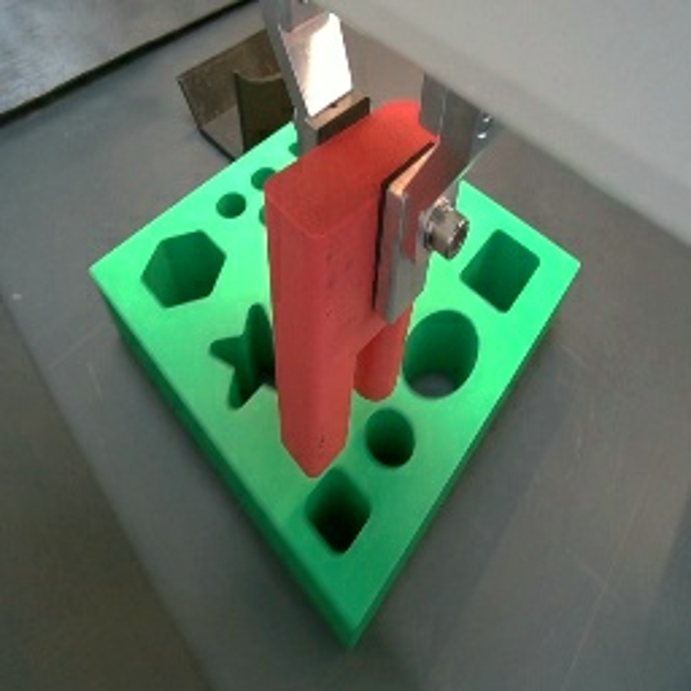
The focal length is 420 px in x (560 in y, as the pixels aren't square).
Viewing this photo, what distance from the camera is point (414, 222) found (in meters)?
0.115

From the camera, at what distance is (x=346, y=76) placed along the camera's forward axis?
5.14 inches

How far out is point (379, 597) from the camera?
0.656 feet

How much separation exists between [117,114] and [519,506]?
1.515 feet

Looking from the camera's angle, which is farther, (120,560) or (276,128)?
(276,128)

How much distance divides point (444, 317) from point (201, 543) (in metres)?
0.176

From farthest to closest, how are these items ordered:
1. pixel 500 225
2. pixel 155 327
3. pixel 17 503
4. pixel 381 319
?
pixel 500 225
pixel 155 327
pixel 17 503
pixel 381 319

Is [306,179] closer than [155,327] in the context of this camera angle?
Yes

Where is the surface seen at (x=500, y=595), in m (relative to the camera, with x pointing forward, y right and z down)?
(0.231, 0.090, 0.102)

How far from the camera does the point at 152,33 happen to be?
0.490 m

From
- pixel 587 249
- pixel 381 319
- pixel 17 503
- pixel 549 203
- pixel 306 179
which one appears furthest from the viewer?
pixel 549 203

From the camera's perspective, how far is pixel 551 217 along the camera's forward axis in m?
0.378

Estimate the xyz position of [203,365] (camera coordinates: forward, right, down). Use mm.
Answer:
(236, -75, 7)

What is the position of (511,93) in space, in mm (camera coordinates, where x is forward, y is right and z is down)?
(67, 28, -31)

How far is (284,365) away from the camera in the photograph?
15.1cm

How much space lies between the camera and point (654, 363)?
12.05 inches

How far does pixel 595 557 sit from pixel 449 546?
84 mm

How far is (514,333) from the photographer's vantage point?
9.93 inches

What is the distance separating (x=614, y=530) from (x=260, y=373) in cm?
23.0

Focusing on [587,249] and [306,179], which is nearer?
[306,179]

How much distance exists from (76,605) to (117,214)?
0.258 meters

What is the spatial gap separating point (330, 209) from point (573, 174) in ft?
1.273

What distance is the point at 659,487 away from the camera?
0.860ft
